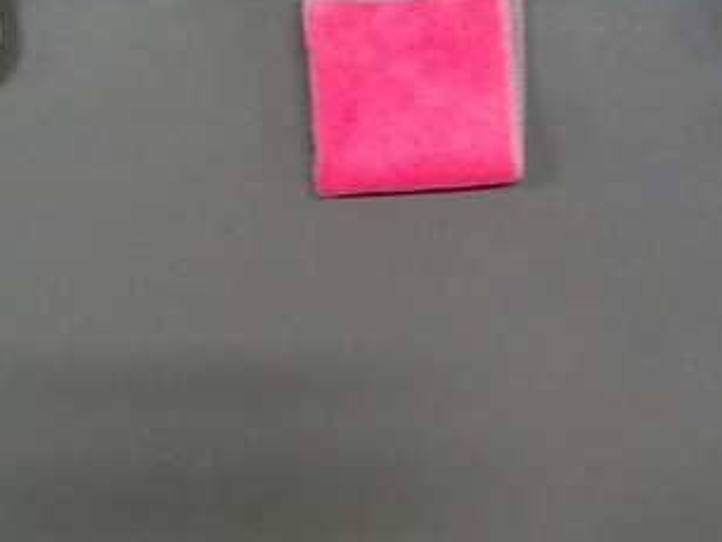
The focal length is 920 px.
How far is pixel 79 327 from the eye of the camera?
597mm

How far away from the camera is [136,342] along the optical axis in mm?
593

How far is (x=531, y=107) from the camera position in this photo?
537 millimetres

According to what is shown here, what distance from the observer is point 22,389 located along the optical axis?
609 mm

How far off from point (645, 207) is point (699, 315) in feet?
0.245

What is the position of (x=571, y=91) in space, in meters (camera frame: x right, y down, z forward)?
(0.122, -0.103, 0.532)

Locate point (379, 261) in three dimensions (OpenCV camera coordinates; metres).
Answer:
(0.012, -0.005, 0.564)

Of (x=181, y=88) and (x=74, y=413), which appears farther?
(x=74, y=413)

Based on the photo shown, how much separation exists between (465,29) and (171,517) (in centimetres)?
36.3

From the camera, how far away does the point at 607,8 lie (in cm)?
52.2

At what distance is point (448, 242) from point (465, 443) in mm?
129

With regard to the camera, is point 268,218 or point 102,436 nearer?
point 268,218

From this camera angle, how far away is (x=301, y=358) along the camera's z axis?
0.580 meters

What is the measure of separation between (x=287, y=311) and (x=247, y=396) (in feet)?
0.206

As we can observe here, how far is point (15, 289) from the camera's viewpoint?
59.8cm

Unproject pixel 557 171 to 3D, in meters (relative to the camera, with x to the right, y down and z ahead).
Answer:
(0.116, -0.058, 0.540)

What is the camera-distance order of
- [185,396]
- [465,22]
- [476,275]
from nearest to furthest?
[465,22] < [476,275] < [185,396]

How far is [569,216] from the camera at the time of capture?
0.544 meters

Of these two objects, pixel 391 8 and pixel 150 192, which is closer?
pixel 391 8

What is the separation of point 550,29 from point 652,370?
0.693ft

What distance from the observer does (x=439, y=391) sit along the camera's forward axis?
0.572m

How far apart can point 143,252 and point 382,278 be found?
15.0cm

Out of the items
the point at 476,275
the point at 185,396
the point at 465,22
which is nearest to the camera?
the point at 465,22
